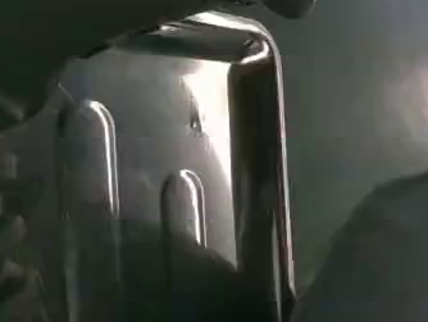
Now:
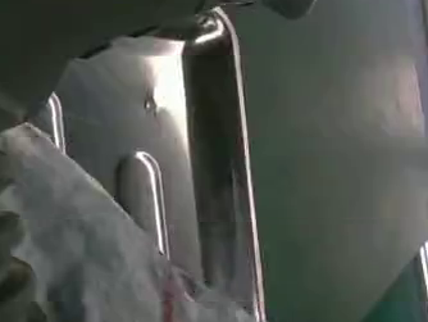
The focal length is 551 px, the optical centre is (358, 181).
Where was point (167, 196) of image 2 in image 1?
[208, 215]
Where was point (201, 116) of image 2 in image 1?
[243, 134]
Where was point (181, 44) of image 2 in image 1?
[227, 65]
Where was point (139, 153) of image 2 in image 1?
[183, 171]
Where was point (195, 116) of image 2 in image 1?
[238, 135]
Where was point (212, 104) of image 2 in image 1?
[253, 123]
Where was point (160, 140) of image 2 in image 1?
[204, 159]
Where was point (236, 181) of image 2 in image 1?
[274, 199]
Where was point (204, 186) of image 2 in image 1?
[243, 204]
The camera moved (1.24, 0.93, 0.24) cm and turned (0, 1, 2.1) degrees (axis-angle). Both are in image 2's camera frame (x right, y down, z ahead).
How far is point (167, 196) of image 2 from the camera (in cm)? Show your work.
Same point in image 1: (208, 215)
Lens distortion: small
Without the rotation = (208, 215) rotated by (0, -1, -2.1) degrees = (199, 221)
Shift in x = 199 - 167 = 32 px
Pixels from centre = 199 - 358 = -159 px
Depth = (focal length * move right - pixels from centre * move ahead) / shift = (551 * 1.24 - (-159) * 0.24) / 32 = (683.24 - (-38.16)) / 32 = 721.4 / 32 = 22.5 cm
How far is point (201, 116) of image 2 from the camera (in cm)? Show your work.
Same point in image 1: (243, 134)
Lens distortion: small
Without the rotation = (243, 134) rotated by (0, -1, -2.1) degrees = (231, 138)
Shift in x = 231 - 201 = 30 px
Pixels from centre = 231 - 358 = -127 px
Depth = (focal length * move right - pixels from centre * move ahead) / shift = (551 * 1.24 - (-127) * 0.24) / 30 = (683.24 - (-30.48)) / 30 = 713.72 / 30 = 23.8 cm
